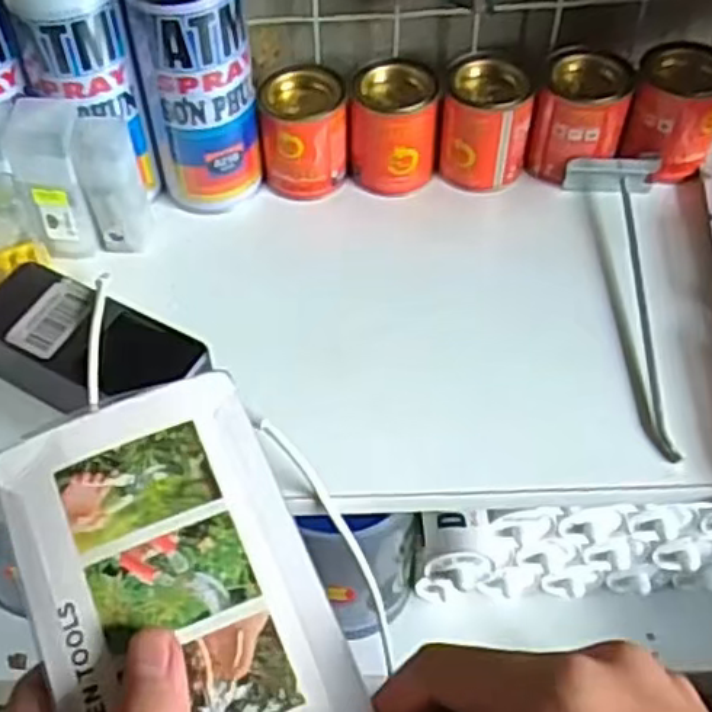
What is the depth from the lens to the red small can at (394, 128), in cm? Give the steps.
Edges: (396, 58), (392, 196)
Physical size across the view ~ 8.8 cm
Size in pixels = sqrt((396 - 392)**2 + (196 - 58)**2) = 138 px
Focal length ~ 900 px
Depth = focal length * physical size / size in pixels = 900 * 8.8 / 138 = 57.4 cm
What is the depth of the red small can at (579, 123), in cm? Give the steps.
Edges: (583, 47), (560, 184)
Physical size across the view ~ 8.7 cm
Size in pixels = sqrt((583 - 560)**2 + (184 - 47)**2) = 139 px
Depth = focal length * physical size / size in pixels = 900 * 8.7 / 139 = 56.3 cm
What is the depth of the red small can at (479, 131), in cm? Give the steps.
Edges: (492, 53), (477, 192)
Physical size across the view ~ 8.8 cm
Size in pixels = sqrt((492 - 477)**2 + (192 - 53)**2) = 140 px
Depth = focal length * physical size / size in pixels = 900 * 8.8 / 140 = 56.6 cm
